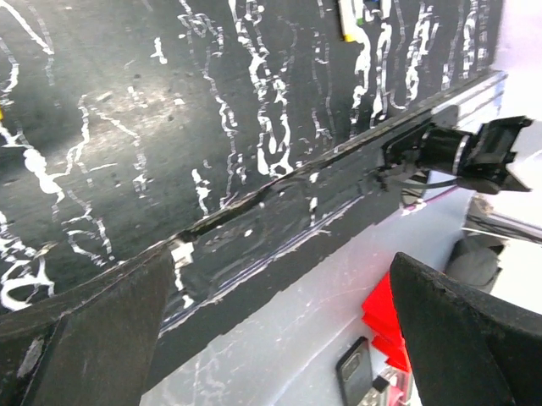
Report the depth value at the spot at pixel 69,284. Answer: About 25.0 centimetres
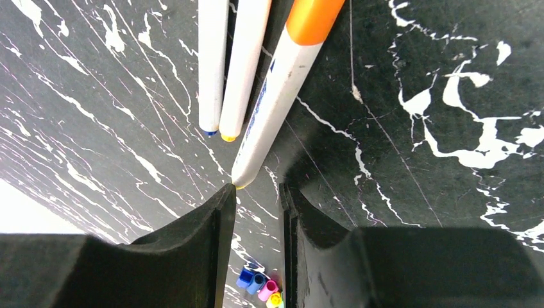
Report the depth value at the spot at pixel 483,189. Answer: About 10.4 centimetres
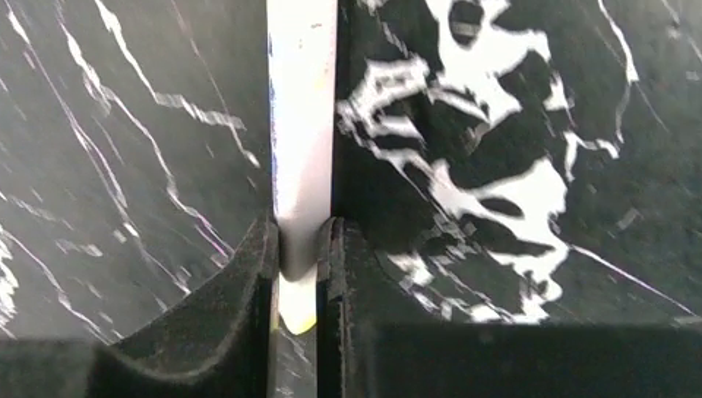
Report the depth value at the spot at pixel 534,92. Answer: About 11.8 centimetres
